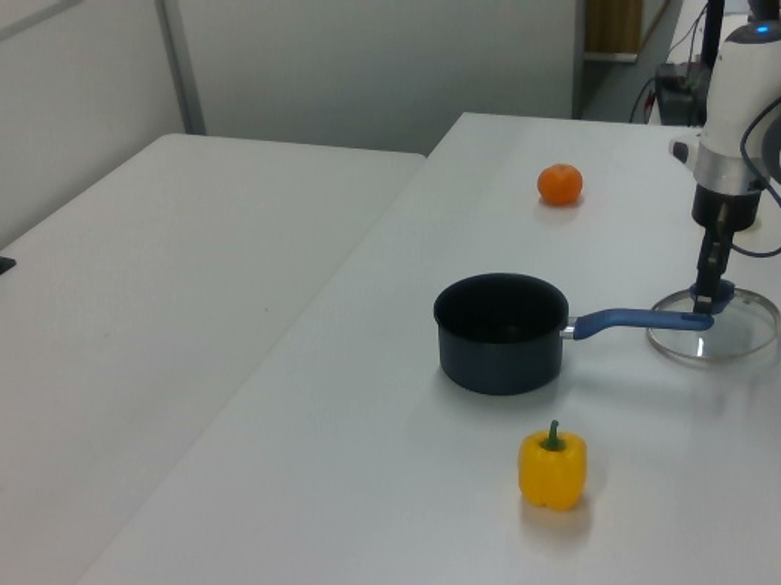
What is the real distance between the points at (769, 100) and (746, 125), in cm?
3.4
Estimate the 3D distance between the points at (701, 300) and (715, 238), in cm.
8.9
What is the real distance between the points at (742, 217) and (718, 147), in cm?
9.8
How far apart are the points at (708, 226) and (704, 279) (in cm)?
6.4
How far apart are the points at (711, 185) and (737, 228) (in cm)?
6.8
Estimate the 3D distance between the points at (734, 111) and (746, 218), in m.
0.146
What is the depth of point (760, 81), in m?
0.981
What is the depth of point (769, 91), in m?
0.988
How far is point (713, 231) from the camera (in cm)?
111.3
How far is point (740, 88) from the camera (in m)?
0.992
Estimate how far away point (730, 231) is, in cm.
110.6
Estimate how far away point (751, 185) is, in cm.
106.1
